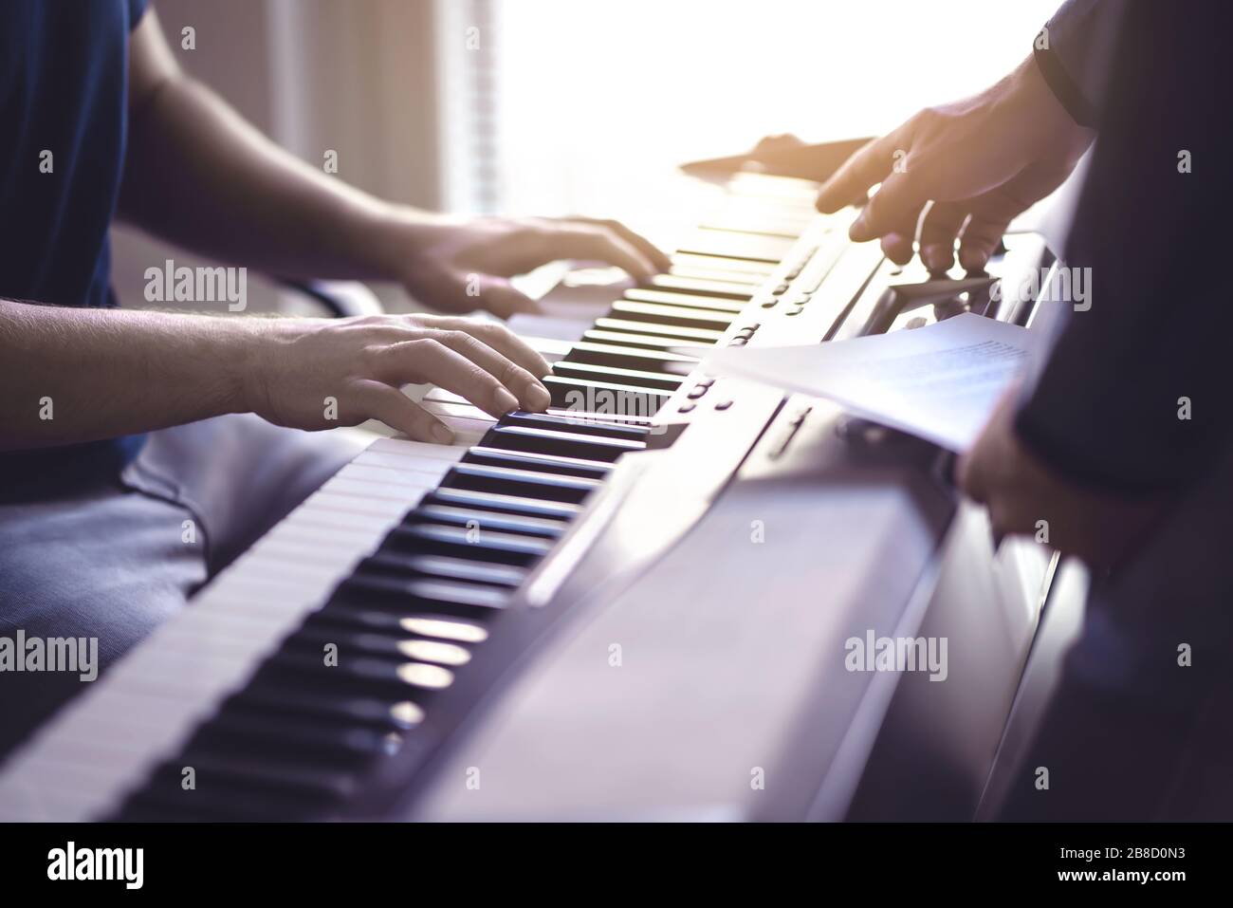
- Which sits closer to the camera, the black piano key @ (218, 805) or the sheet music, in this frame?
= black piano key
- From the camera, how far is the surface at (829, 490) in centimetres? Just the number.
= 85.1
- Guess how far the white piano key @ (377, 491) is from the lens. Use centimetres. Just the number.
= 87.1
- how far away is the white piano key @ (377, 491) from the black piano key @ (218, 805)
Use centimetres. Just the number.
= 23.5
- dist the sheet music @ (901, 373) to the surface at (829, 490) in centimetres? Just the number.
= 11.4
- The surface at (229, 593) and the surface at (679, 626): distance in centimetres? Just the number.
= 21.7
- Where along the depth axis is the surface at (365, 717), counting from the camera in centimetres? Just the number.
= 70.6
- What depth would a depth sensor at the camera report for the surface at (229, 593) in centimetres? Just the number.
= 78.2
